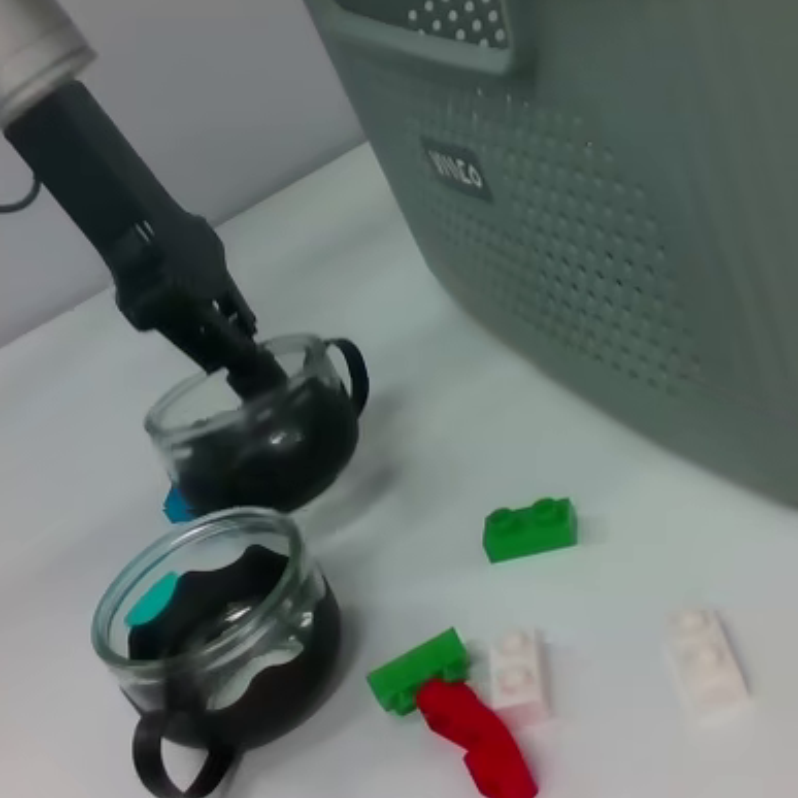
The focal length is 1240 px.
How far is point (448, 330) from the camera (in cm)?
59.6
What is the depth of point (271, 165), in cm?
87.3
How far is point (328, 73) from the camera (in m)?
0.87
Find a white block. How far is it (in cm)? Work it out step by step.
Position in the image: (520, 695)
Endpoints: (512, 631), (521, 726)
Size in pixels = √((521 - 512)² + (726 - 631)²) = 95 px
Real size ≈ 3.0 cm
Distance from the camera = focal length × real size / size in pixels = 1240 × 3.0 / 95 = 39.2 cm
